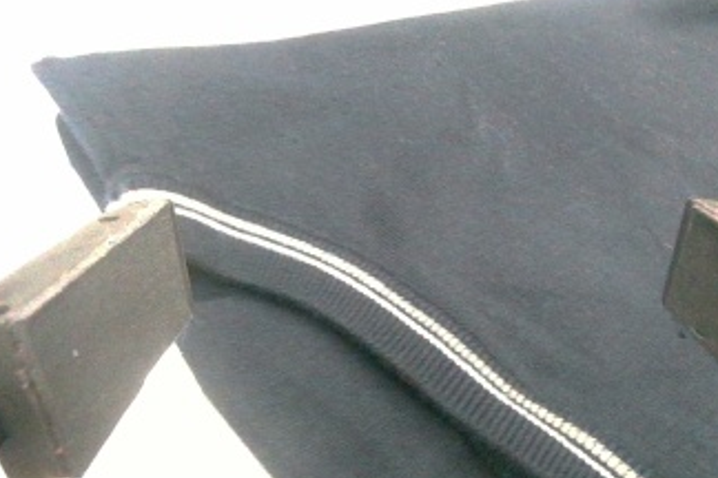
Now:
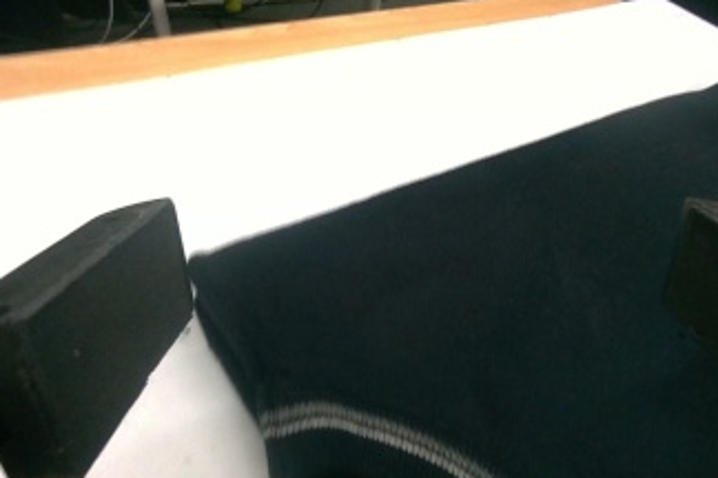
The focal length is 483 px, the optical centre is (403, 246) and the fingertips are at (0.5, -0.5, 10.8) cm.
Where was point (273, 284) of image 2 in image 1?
[139, 94]
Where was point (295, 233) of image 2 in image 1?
[174, 55]
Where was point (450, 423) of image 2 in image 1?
[333, 233]
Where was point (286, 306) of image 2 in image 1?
[153, 115]
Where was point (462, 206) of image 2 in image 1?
[374, 56]
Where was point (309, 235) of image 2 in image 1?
[190, 59]
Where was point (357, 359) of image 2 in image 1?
[232, 170]
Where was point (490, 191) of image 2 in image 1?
[407, 46]
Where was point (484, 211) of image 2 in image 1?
[398, 62]
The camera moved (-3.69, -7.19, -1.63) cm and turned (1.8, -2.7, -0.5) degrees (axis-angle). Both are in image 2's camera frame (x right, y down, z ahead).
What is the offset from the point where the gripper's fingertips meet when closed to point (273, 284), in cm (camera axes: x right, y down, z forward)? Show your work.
Match in image 1: (139, 94)
Lens distortion: small
Without the rotation = (139, 94) rotated by (-1.8, 2.7, 0.5) degrees = (171, 112)
Shift in y = 112 − 284 = -172 px
Pixels from centre = 112 − 246 = -134 px
Depth = (focal length × move down − pixels from centre × move ahead) ÷ shift = (483 × (-7.19) − (-134) × (-1.63)) ÷ (-172) = (-3472.77 − 218.42) ÷ (-172) = -3691.19 ÷ (-172) = 21.5 cm
Right of the camera = (x − centre x) × depth ÷ focal length = (273 − 403) × 21.5 ÷ 483 = -5.8 cm
Down from the camera = (y − centre y) × depth ÷ focal length = (284 − 246) × 21.5 ÷ 483 = 1.7 cm
Offset = (right, down, depth) − fingertips = (-5.8, 1.7, 21.5) − (0.5, -0.5, 10.8) = (-6.3, 2.2, 10.7) cm
Between the fingers? no
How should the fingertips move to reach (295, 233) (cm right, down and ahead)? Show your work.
Match in image 1: (174, 55)
Lens distortion: small
Without the rotation = (174, 55) rotated by (-1.8, 2.7, 0.5) degrees = (205, 74)
Shift in y = 74 − 233 = -159 px
Pixels from centre = 74 − 246 = -172 px
Depth = (focal length × move down − pixels from centre × move ahead) ÷ shift = (483 × (-7.19) − (-172) × (-1.63)) ÷ (-159) = (-3472.77 − 280.36) ÷ (-159) = -3753.13 ÷ (-159) = 23.6 cm
Right of the camera = (x − centre x) × depth ÷ focal length = (295 − 403) × 23.6 ÷ 483 = -5.3 cm
Down from the camera = (y − centre y) × depth ÷ focal length = (233 − 246) × 23.6 ÷ 483 = -0.6 cm
Offset = (right, down, depth) − fingertips = (-5.3, -0.6, 23.6) − (0.5, -0.5, 10.8) = (-5.8, -0.1, 12.8) cm
Between the fingers? no
